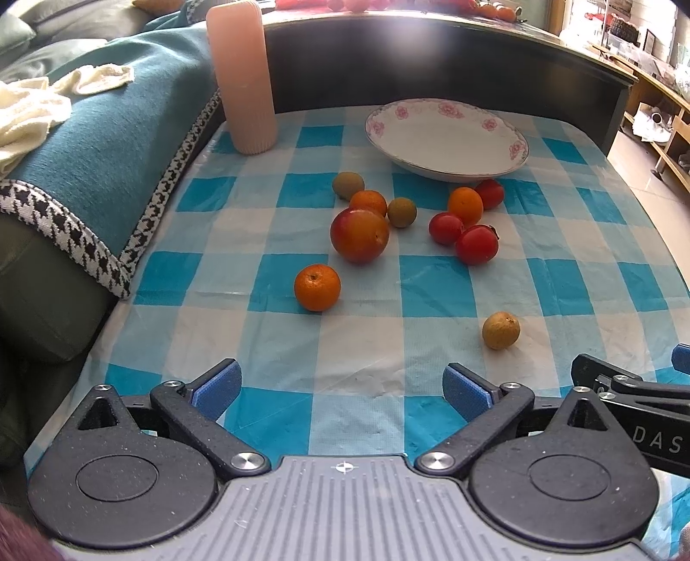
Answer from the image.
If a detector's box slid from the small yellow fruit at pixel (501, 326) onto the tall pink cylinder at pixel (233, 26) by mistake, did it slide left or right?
left

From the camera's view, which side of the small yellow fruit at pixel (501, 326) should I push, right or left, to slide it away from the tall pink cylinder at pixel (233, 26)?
left

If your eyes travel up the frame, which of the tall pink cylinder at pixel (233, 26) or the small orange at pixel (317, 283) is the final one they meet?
the tall pink cylinder

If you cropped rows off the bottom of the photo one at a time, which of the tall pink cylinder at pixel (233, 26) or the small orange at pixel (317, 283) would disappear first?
the small orange

